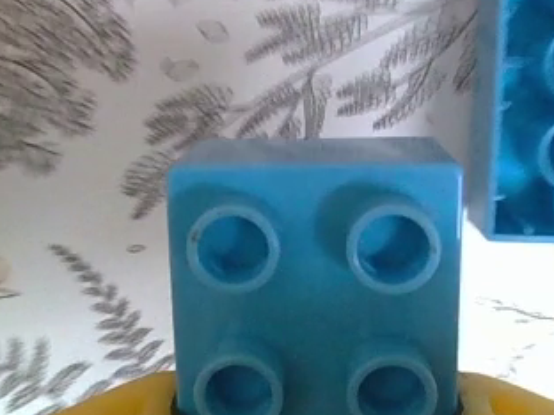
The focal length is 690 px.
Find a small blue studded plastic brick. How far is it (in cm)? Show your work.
Pixel: (315, 247)
Edge pixels: (176, 360), (455, 360)
Apparent span = 455 − 176 = 279 px
Real span ≈ 3.0 cm
Distance = focal length × real span ÷ apparent span = 690 × 3.0 ÷ 279 = 7.4 cm
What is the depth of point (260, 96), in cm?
14.5
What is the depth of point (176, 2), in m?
0.144
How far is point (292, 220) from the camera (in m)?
0.073
